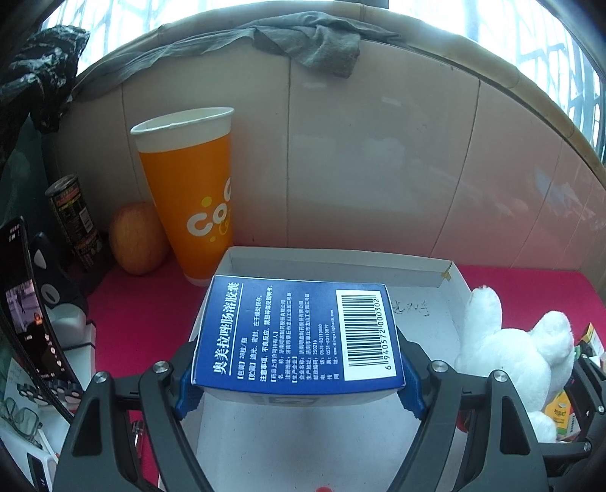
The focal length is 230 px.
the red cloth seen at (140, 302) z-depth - 8.1 inches
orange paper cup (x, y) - (193, 189)
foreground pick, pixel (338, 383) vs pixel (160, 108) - pixel (338, 383)
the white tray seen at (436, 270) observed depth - 9.2 inches
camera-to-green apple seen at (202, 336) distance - not visible
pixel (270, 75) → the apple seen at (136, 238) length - 8.1 inches
